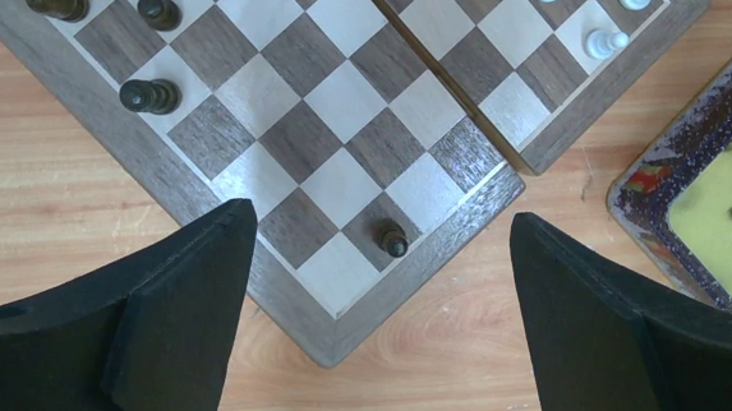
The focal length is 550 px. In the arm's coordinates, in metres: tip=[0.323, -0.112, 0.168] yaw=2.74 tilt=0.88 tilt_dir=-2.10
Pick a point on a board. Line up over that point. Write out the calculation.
Board: at (343, 89)
Going straight down, the gripper lands at: (343, 182)
Offset right in the picture ≈ -0.002 m
Offset up in the picture ≈ 0.046 m
Picture right, in the arm's axes = (cos(yaw), sin(yaw)) = (cos(2.74), sin(2.74)) = (-0.920, 0.391)
Picture up, in the arm's axes = (-sin(yaw), cos(yaw)) = (-0.391, -0.920)
Move = offset right × picture right + offset up × picture up = -0.002 × (-0.920, 0.391) + 0.046 × (-0.391, -0.920) = (-0.016, -0.043) m
New position = tip + move = (0.323, -0.112) + (-0.016, -0.043) = (0.307, -0.155) m
Length of the move = √((-0.016)² + (-0.043)²) = 0.046 m
Lined up before moving (within 0.02 m)? 0.046 ≥ 0.02, so no
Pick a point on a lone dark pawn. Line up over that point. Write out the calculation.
Lone dark pawn: at (391, 240)
Going straight down, the gripper lands at: (343, 182)
Offset right in the picture ≈ 0.021 m
Offset up in the picture ≈ -0.026 m
Picture right, in the arm's axes = (cos(yaw), sin(yaw)) = (cos(2.74), sin(2.74)) = (-0.920, 0.391)
Picture up, in the arm's axes = (-sin(yaw), cos(yaw)) = (-0.391, -0.920)
Move = offset right × picture right + offset up × picture up = 0.021 × (-0.920, 0.391) + (-0.026) × (-0.391, -0.920) = (-0.009, 0.032) m
New position = tip + move = (0.323, -0.112) + (-0.009, 0.032) = (0.314, -0.080) m
Length of the move = √((-0.009)² + 0.032²) = 0.033 m
Lined up before moving (within 0.02 m)? 0.033 ≥ 0.02, so no
